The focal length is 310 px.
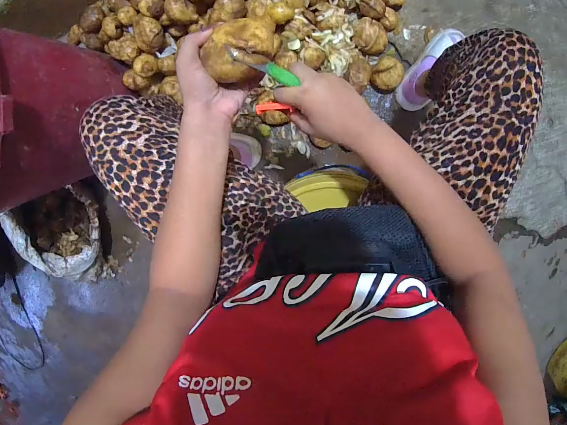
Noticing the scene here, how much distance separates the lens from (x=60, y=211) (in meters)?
0.774

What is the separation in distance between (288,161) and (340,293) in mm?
580

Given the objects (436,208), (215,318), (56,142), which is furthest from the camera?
(56,142)

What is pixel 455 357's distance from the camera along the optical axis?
0.585ft

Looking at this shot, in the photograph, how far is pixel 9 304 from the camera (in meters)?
1.036

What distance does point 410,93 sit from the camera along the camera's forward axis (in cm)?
62.3

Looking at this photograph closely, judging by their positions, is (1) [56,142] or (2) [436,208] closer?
(2) [436,208]

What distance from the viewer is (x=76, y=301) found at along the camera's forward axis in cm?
96.7

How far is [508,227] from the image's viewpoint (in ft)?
2.507

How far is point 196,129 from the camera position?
30.2cm

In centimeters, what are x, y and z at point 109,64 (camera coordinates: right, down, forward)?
(-43.1, -37.9, 61.6)

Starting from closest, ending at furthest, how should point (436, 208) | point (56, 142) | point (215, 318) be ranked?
point (215, 318) → point (436, 208) → point (56, 142)

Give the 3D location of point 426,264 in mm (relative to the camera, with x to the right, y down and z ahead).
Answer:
(158, 57, 306)

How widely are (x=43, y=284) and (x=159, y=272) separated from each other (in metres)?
1.119

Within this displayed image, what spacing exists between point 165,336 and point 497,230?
928 millimetres

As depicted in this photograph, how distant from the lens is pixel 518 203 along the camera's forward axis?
0.723m

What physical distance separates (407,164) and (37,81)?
57.3cm

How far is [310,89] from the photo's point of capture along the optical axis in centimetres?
30.5

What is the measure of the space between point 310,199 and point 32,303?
137.3cm

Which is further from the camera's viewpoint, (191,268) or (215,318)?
(191,268)

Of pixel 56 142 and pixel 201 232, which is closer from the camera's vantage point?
pixel 201 232

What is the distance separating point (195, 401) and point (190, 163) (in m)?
0.232

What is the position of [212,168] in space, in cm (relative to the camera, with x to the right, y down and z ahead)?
(-7.6, -4.7, 31.6)
